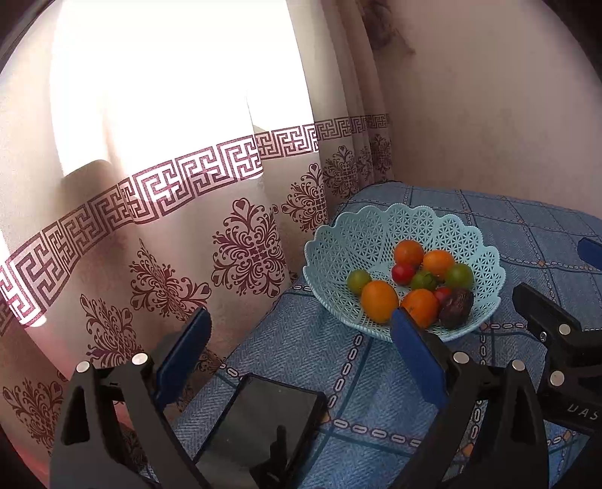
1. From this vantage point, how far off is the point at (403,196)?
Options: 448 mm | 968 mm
448 mm
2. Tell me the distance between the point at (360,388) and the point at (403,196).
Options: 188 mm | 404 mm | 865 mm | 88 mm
404 mm
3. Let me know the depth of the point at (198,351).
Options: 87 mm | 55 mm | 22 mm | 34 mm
87 mm
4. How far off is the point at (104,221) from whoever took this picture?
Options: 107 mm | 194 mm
194 mm
